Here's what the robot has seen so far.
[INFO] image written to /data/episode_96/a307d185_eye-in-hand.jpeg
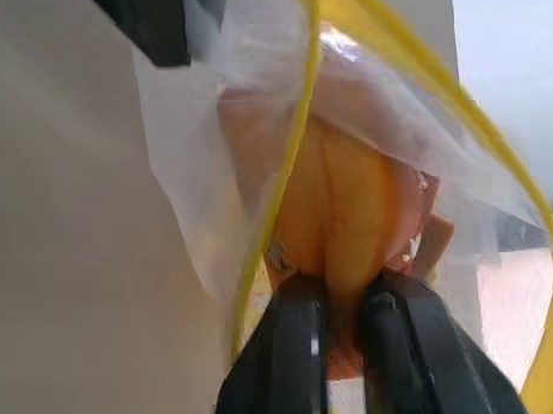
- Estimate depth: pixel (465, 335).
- 7.0 centimeters
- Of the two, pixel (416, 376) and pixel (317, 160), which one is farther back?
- pixel (317, 160)
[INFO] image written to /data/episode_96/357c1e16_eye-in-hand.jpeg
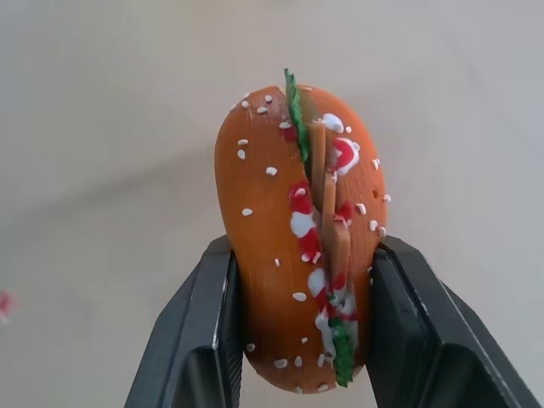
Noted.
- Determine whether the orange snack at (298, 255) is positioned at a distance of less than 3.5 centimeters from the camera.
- no
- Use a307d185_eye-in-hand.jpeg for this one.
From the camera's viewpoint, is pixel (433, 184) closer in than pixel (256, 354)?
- no
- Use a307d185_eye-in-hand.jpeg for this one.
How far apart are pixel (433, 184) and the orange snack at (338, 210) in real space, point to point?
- 2.3 centimeters
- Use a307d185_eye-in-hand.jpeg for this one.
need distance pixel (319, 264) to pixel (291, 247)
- 0.6 centimeters
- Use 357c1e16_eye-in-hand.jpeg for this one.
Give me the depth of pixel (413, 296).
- 6.2 centimeters
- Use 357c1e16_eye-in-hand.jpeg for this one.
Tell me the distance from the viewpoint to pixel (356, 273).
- 6.8 centimeters
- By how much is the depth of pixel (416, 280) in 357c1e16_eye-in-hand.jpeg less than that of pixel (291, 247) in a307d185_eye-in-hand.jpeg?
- 2.5 centimeters
